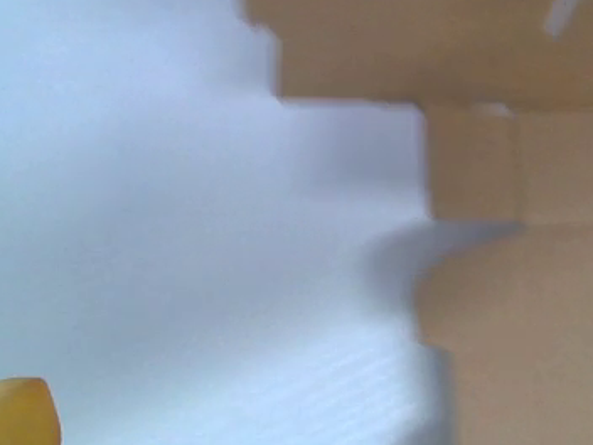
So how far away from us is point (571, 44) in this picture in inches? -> 8.4
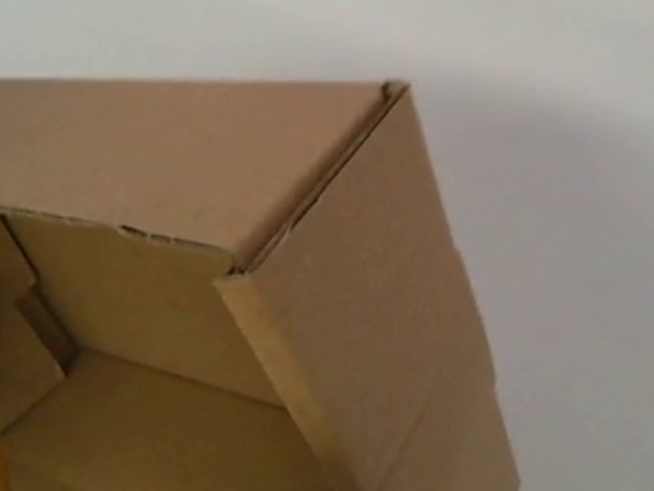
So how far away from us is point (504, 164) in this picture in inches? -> 14.6
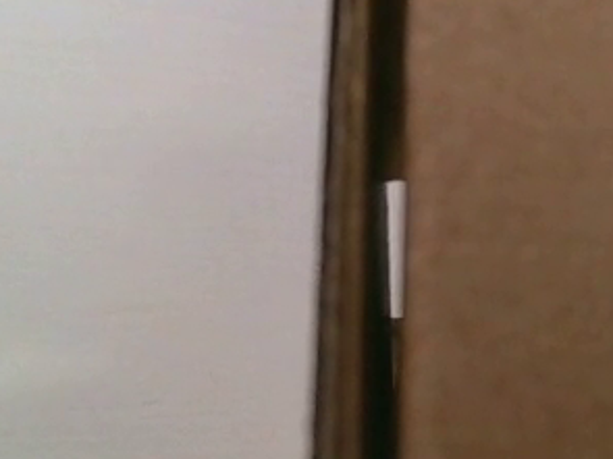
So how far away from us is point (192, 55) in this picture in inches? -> 9.0
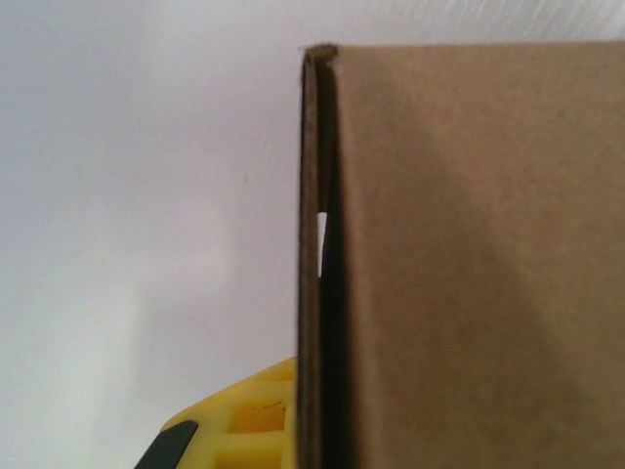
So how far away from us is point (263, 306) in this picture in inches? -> 6.4
